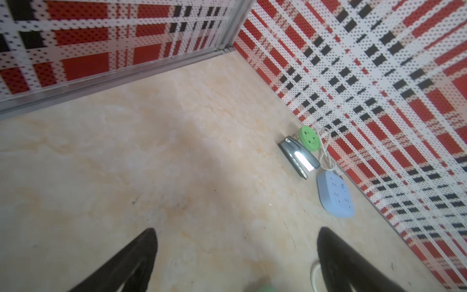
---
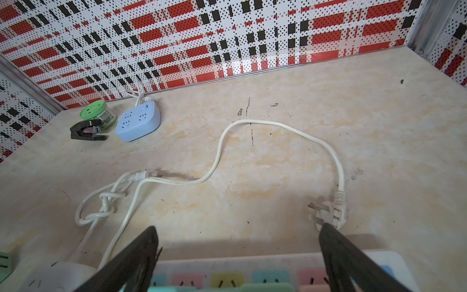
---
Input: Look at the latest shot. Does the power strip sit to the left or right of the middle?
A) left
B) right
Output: A
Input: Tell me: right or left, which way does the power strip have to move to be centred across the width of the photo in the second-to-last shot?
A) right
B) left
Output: B
